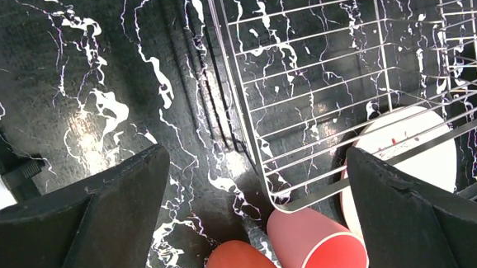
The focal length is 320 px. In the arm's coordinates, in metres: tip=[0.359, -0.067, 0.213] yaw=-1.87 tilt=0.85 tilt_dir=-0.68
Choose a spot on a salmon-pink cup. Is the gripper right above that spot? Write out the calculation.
Salmon-pink cup: pixel (323, 258)
Where the gripper would land: (186, 110)
Offset right in the picture ≈ 0.136 m
Offset up in the picture ≈ -0.161 m
Picture right, in the arm's axes = (cos(yaw), sin(yaw)) = (cos(-1.87), sin(-1.87)) = (-0.295, -0.956)
Picture up, in the arm's axes = (-sin(yaw), cos(yaw)) = (0.956, -0.295)
Move = offset right * picture right + offset up * picture up = 0.136 * (-0.295, -0.956) + (-0.161) * (0.956, -0.295) = (-0.194, -0.083) m
Target = tip + move = (0.359, -0.067) + (-0.194, -0.083) = (0.165, -0.150) m
Distance to move = sqrt((-0.194)^2 + (-0.083)^2) = 0.211 m
Lined up (within 0.02 m)? 0.211 >= 0.02, so no
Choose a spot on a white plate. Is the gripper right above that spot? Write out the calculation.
White plate: pixel (432, 166)
Where the gripper would land: (186, 110)
Offset right in the picture ≈ 0.355 m
Offset up in the picture ≈ -0.092 m
Picture right, in the arm's axes = (cos(yaw), sin(yaw)) = (cos(-1.87), sin(-1.87)) = (-0.295, -0.956)
Picture up, in the arm's axes = (-sin(yaw), cos(yaw)) = (0.956, -0.295)
Move = offset right * picture right + offset up * picture up = 0.355 * (-0.295, -0.956) + (-0.092) * (0.956, -0.295) = (-0.193, -0.312) m
Target = tip + move = (0.359, -0.067) + (-0.193, -0.312) = (0.166, -0.379) m
Distance to move = sqrt((-0.193)^2 + (-0.312)^2) = 0.367 m
Lined up (within 0.02 m)? 0.367 >= 0.02, so no
